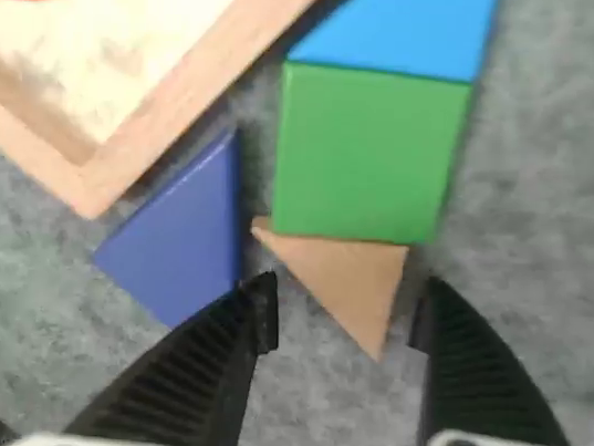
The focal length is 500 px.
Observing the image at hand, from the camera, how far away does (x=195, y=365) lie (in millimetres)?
94

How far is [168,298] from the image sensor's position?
0.121 metres

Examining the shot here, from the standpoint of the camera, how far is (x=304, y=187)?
0.343ft

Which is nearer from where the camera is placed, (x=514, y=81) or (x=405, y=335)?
(x=514, y=81)

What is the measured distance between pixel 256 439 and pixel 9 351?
7.7cm

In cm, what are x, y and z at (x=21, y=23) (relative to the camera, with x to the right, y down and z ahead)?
(-5.4, -3.9, 9.7)

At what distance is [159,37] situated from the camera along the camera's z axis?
9.6cm

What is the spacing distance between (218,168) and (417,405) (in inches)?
3.59

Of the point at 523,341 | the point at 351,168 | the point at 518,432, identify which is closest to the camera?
the point at 518,432

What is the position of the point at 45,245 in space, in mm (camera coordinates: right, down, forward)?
(-63, 5, 126)

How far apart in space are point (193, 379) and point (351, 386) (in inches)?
2.54

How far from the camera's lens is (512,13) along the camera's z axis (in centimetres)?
9.2

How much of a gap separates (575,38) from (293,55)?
0.053 m

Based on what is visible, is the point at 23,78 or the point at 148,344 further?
the point at 148,344

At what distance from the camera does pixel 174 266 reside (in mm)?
116

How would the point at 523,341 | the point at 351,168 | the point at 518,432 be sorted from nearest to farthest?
the point at 518,432 → the point at 351,168 → the point at 523,341

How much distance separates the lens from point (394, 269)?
114 mm

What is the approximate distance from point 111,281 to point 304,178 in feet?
0.203

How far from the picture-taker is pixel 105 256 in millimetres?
117

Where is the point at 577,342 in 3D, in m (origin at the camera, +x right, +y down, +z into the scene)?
(0.072, 0.031, 0.131)

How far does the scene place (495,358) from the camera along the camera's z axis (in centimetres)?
9.4

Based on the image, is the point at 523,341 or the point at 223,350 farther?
the point at 523,341
